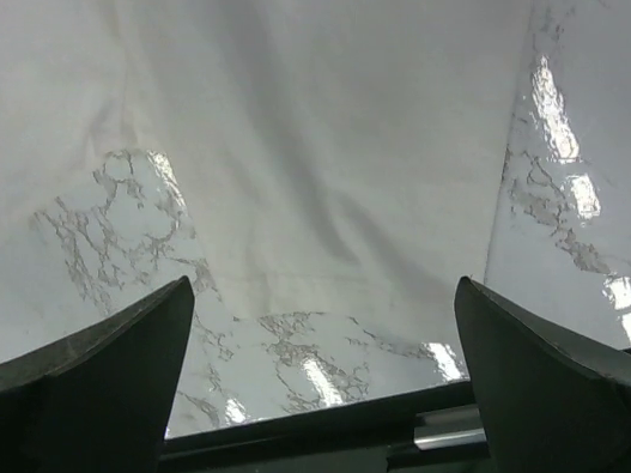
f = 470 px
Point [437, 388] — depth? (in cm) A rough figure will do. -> From the lens, point [437, 388] is about 27cm away.
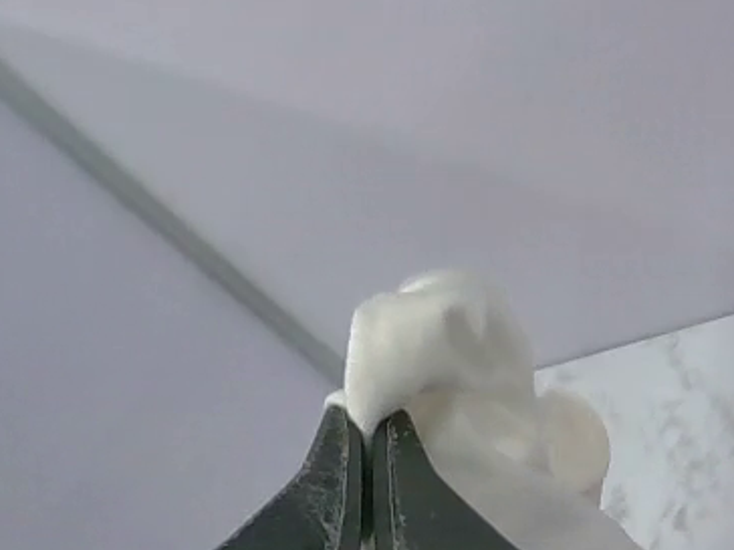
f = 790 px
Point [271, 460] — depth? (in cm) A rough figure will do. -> From the lens, point [271, 460] is about 116cm away.
